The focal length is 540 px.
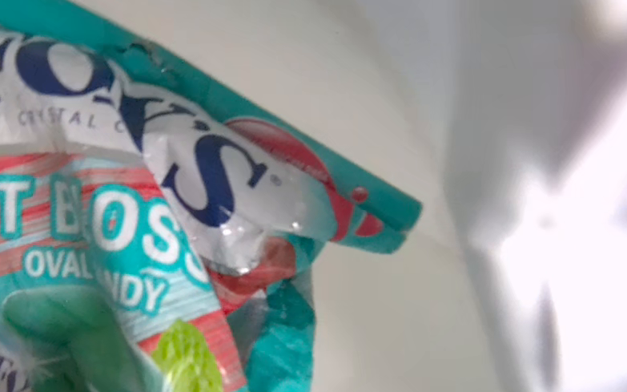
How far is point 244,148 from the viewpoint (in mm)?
108

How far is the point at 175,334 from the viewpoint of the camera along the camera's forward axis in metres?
0.088

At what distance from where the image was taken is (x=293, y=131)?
11.8 cm

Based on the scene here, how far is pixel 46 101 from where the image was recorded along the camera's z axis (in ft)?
0.294

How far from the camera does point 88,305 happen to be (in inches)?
3.44

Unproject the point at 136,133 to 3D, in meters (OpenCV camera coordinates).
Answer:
(-0.033, -0.011, 0.096)

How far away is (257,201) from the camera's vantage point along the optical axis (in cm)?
10.7

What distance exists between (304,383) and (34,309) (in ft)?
0.180

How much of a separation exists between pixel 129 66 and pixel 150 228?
0.033 metres

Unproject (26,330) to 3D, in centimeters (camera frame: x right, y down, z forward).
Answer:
(-5.1, 2.2, 8.6)

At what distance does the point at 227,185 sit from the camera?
104 millimetres

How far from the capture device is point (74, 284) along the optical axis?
0.087 meters

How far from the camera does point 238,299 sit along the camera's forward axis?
10.5 centimetres

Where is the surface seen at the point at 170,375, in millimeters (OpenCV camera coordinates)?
(-24, 28, 86)
